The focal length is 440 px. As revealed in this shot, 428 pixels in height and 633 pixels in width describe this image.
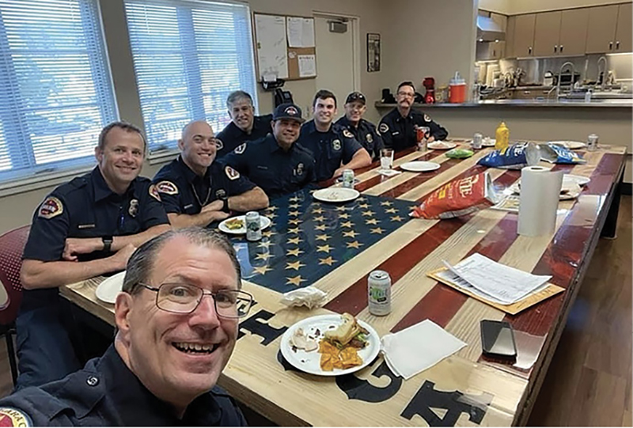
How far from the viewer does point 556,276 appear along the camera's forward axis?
4.67ft

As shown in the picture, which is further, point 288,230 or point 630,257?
point 630,257

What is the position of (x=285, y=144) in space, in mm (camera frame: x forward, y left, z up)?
(2760, 198, 441)

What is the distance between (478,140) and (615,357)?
6.15 ft

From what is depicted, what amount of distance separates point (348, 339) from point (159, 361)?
47 cm

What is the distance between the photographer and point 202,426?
830mm

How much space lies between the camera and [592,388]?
1.98 metres

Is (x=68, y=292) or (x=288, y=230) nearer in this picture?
(x=68, y=292)

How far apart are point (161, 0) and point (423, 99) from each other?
339cm

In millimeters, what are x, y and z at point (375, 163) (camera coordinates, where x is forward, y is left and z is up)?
(3205, -434, 373)

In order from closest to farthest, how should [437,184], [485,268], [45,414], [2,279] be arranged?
[45,414]
[485,268]
[2,279]
[437,184]

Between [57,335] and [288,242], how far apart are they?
945mm

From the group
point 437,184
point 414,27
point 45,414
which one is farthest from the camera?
point 414,27

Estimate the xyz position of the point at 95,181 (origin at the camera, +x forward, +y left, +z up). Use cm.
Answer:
(180, 91, 13)

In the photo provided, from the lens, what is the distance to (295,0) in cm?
448

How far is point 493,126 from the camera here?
491 centimetres

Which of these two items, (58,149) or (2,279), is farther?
(58,149)

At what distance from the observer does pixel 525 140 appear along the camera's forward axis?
15.1ft

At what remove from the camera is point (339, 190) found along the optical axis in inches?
94.1

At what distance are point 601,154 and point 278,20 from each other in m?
3.09

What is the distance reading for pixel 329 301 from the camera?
1309mm

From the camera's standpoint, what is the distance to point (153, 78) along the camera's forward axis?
11.4 ft

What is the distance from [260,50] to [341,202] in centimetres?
258
